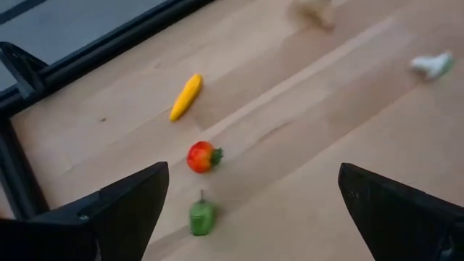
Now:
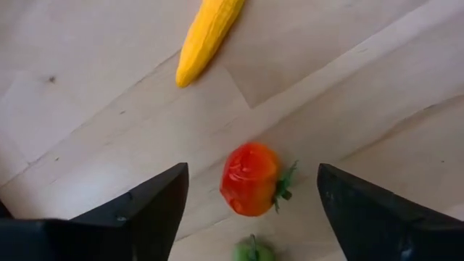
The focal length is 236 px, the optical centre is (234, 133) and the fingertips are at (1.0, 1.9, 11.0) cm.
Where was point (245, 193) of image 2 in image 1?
[198, 157]
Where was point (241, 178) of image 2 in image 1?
[197, 151]
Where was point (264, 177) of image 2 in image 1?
[206, 151]
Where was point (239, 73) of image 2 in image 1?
[197, 116]
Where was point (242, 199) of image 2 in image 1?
[197, 160]
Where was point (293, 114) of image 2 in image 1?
[220, 134]
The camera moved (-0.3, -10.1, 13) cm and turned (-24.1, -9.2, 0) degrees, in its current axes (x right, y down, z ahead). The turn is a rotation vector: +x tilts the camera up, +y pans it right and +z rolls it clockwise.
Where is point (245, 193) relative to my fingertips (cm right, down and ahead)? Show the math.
Match in image 1: (198, 157)
Lens distortion: small
Without the rotation = (198, 157) rotated by (24.1, 9.2, 0) degrees = (236, 55)
Parallax in y = 55 - 193 = -138 px
Pixels from centre = 55 - 133 = -78 px
Depth = (focal length * move down - pixels from centre * move ahead) / parallax = (236 * (-10.1) - (-78) * 13) / (-138) = (-2383.6 - (-1014)) / (-138) = -1369.6 / (-138) = 9.9 cm
Right of the camera = (x - centre x) * depth / focal length = (245 - 234) * 9.9 / 236 = 0.5 cm
Down from the camera = (y - centre y) * depth / focal length = (193 - 133) * 9.9 / 236 = 2.5 cm
Offset = (right, down, depth) - fingertips = (0.5, 2.5, 9.9) - (1.0, 1.9, 11.0) = (-0.5, 0.6, -1.1) cm
Between the fingers? yes
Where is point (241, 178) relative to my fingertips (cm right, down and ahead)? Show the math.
Match in image 1: (197, 151)
Lens distortion: small
Without the rotation = (197, 151) rotated by (24.1, 9.2, 0) degrees = (235, 49)
Parallax in y = 49 - 178 = -129 px
Pixels from centre = 49 - 133 = -84 px
Depth = (focal length * move down - pixels from centre * move ahead) / parallax = (236 * (-10.1) - (-84) * 13) / (-129) = (-2383.6 - (-1092)) / (-129) = -1291.6 / (-129) = 10.0 cm
Right of the camera = (x - centre x) * depth / focal length = (241 - 234) * 10.0 / 236 = 0.3 cm
Down from the camera = (y - centre y) * depth / focal length = (178 - 133) * 10.0 / 236 = 1.9 cm
Offset = (right, down, depth) - fingertips = (0.3, 1.9, 10.0) - (1.0, 1.9, 11.0) = (-0.7, 0.0, -1.0) cm
Between the fingers? yes
